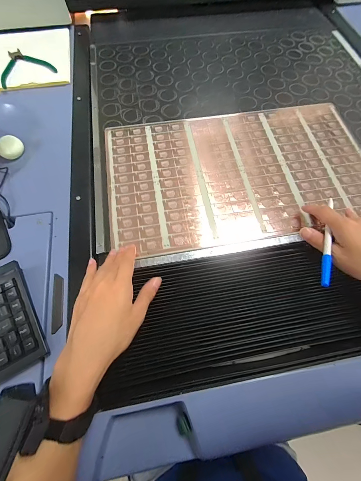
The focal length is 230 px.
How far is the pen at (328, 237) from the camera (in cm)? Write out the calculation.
Edge pixels: (329, 198), (325, 287)
Real size across the view ≈ 13.1 cm
Apparent size = √((329 − 325)² + (287 − 198)²) = 89 px
Depth = focal length × real size / apparent size = 230 × 13.1 / 89 = 33.9 cm
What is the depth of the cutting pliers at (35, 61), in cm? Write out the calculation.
Edge pixels: (1, 86), (56, 68)
Real size across the view ≈ 14.1 cm
Apparent size = √((56 − 1)² + (86 − 68)²) = 58 px
Depth = focal length × real size / apparent size = 230 × 14.1 / 58 = 55.9 cm
